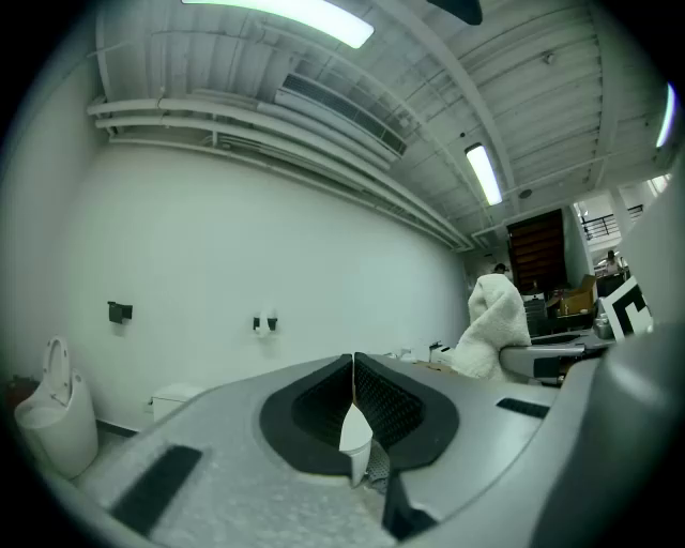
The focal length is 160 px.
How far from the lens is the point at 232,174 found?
1.145 m

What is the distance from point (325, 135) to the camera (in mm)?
1130

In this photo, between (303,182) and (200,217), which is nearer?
(200,217)

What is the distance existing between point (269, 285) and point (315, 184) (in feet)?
3.626

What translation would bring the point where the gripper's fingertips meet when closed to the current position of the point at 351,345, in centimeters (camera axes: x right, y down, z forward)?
(5.5, 64.2, 140.8)

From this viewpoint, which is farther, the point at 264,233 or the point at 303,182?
the point at 303,182

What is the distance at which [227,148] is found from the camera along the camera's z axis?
1.060 meters

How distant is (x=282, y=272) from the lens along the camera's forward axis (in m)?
1.282

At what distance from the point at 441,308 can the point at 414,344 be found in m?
1.045

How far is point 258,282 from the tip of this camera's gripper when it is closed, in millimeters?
1257

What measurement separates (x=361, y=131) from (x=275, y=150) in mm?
794

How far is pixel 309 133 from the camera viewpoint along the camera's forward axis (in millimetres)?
1068

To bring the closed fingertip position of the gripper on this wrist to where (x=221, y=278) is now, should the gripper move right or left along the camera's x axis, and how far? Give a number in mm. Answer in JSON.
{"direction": "left", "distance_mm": 918}

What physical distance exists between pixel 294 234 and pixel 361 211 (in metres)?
0.939

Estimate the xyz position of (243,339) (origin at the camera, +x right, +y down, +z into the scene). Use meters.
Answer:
(-0.748, 0.481, 1.032)

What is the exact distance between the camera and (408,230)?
8.030 ft

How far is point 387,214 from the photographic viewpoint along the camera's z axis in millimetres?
2233

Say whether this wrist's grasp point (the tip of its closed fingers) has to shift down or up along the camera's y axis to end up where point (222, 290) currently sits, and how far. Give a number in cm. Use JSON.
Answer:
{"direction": "down", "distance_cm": 6.3}

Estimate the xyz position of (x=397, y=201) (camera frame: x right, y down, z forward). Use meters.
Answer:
(0.656, -0.915, 1.876)

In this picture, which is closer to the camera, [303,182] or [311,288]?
[311,288]

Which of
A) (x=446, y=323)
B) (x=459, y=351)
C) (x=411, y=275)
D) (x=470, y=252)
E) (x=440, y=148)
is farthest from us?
(x=470, y=252)

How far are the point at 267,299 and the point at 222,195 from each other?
959 millimetres

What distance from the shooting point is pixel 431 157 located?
1.547 metres

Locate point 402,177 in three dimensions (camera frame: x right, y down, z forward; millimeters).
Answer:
(782, -1325, 1934)

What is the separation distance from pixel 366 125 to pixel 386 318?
196.9 centimetres

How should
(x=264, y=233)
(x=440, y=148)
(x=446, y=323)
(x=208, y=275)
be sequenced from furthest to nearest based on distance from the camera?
(x=446, y=323) → (x=440, y=148) → (x=264, y=233) → (x=208, y=275)

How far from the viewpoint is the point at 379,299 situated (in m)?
1.824
